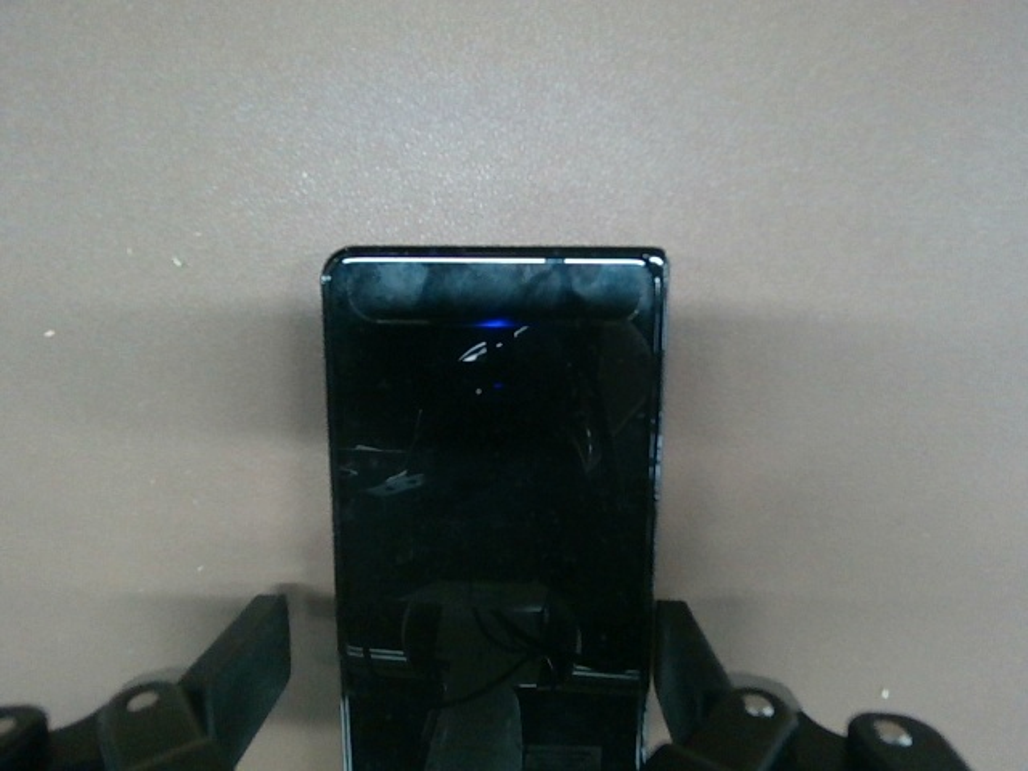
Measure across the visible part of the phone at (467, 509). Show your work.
True size ~ 6.6 cm
Edge pixels: (333, 509), (654, 509)
Size in the image = 654 - 333 = 321 px
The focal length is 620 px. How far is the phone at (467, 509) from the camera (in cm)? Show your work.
Distance = focal length * true size / size in the image = 620 * 6.6 / 321 = 12.7 cm
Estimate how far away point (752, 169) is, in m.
0.131
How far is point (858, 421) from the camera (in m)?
0.141
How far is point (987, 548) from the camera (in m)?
0.147
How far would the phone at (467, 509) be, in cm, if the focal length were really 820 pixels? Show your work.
Distance = focal length * true size / size in the image = 820 * 6.6 / 321 = 16.9 cm
